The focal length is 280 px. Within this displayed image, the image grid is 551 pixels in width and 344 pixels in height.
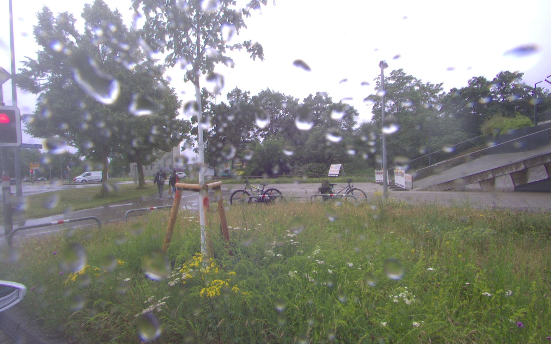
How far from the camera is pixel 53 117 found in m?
14.3

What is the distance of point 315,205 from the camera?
27.0 feet

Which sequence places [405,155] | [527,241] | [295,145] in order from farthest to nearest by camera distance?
[295,145] > [405,155] > [527,241]

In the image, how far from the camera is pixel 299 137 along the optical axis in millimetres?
47768

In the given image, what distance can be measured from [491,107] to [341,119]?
744 inches

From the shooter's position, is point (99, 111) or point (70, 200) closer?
point (99, 111)

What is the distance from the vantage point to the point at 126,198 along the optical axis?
15.6 meters

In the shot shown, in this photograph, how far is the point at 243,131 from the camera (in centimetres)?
5547

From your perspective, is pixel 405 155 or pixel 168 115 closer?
pixel 168 115

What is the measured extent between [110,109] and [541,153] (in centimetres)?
2073

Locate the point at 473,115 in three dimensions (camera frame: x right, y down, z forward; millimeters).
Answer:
(24363, -7375, 34804)

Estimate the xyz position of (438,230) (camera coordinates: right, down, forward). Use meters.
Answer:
(2.56, 0.80, 4.44)

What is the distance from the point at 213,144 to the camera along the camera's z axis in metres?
54.4

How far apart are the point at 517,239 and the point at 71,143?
2179 cm

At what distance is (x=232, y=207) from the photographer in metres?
8.73

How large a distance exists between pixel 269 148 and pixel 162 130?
710 inches

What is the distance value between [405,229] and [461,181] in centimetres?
1080

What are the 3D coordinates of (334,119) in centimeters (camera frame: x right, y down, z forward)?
(902, -863, 4352)

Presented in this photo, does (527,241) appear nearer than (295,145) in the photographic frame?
Yes

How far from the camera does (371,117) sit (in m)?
43.3

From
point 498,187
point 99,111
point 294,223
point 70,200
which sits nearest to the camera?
point 294,223

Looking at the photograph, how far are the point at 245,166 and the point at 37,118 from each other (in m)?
31.5

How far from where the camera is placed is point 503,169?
13.0m
